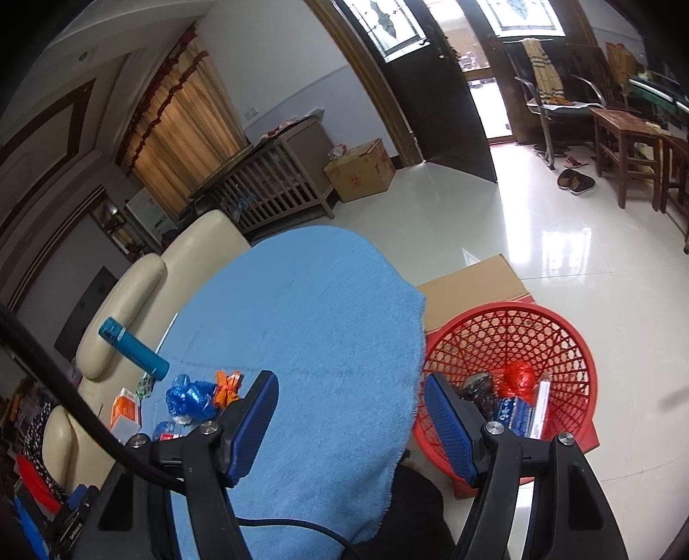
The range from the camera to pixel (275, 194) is 2093 millimetres.
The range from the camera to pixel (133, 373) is 665 millimetres.
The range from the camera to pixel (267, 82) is 1763 millimetres.
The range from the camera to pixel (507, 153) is 1595 millimetres.
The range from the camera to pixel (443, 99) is 1252 millimetres.
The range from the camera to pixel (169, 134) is 2299 millimetres.
